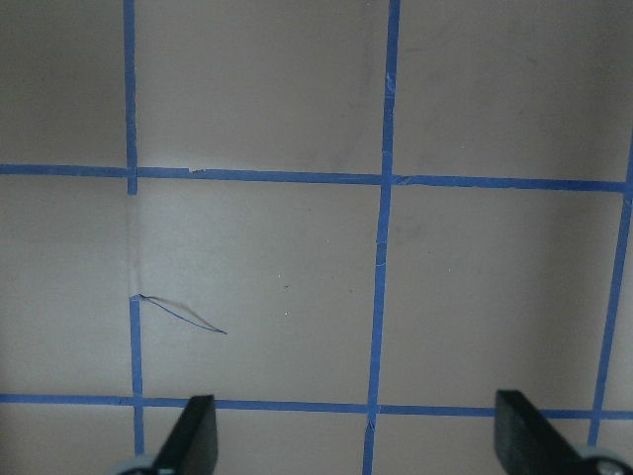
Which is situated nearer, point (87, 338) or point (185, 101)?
point (185, 101)

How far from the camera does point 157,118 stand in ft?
1.427

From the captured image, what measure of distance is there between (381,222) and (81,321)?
31.9 cm

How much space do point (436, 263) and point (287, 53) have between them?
24.7cm

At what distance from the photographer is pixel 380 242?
0.456 m

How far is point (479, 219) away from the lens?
0.452 m

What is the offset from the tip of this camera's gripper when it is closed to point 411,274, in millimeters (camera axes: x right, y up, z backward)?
(82, 20, -301)

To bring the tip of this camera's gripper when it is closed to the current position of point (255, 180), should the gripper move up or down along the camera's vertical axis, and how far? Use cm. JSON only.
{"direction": "up", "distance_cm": 11.3}

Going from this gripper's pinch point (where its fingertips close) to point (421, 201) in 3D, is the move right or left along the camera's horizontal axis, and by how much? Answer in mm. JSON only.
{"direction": "right", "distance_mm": 89}

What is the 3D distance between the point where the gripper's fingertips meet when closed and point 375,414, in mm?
353

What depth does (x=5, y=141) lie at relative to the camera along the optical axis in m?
0.438

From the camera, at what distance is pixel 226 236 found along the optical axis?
0.454 m

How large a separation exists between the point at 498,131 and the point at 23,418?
0.569m

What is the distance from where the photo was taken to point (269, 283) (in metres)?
0.462

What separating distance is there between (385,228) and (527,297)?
0.532ft

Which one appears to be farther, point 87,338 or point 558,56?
point 87,338

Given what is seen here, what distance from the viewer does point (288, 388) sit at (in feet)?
1.577

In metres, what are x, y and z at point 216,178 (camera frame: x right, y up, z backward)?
(-0.099, 0.057, -0.445)

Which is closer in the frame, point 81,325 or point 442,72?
point 442,72

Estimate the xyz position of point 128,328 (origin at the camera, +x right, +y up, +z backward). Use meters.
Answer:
(-0.194, -0.092, -0.469)

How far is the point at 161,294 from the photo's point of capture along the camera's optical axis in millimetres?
463

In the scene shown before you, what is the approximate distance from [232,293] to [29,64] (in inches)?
11.30

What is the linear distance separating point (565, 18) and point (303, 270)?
0.340m

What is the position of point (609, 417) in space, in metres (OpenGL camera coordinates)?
(0.311, -0.192, -0.488)

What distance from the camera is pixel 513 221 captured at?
17.81 inches
